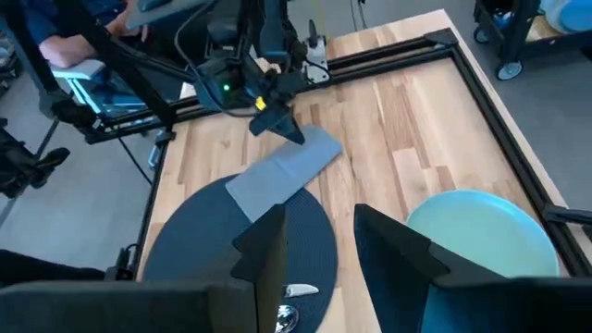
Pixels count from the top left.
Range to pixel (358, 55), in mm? ~744 mm.
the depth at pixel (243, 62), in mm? ~507 mm.
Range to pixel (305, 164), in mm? ~620 mm.
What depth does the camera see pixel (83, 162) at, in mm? ~2086 mm.
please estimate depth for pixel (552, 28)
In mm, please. ~1297 mm.
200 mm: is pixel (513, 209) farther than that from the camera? Yes.
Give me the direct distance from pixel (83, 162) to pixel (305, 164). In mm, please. ~2090 mm.
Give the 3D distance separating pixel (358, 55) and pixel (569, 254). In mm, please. ~562 mm.
